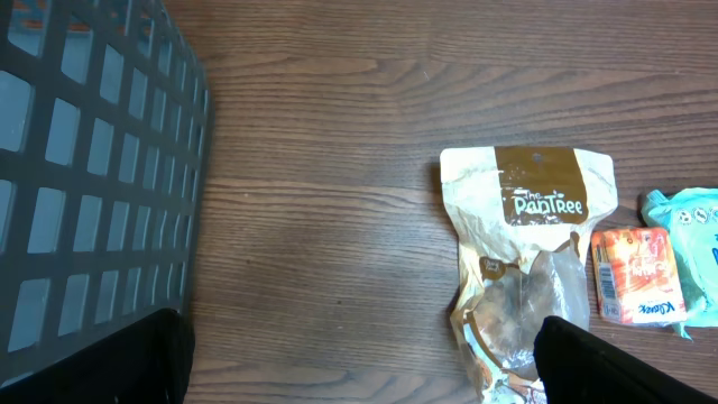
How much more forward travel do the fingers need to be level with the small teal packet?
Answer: about 19.5 cm
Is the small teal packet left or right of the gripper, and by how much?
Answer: 26.9 cm right
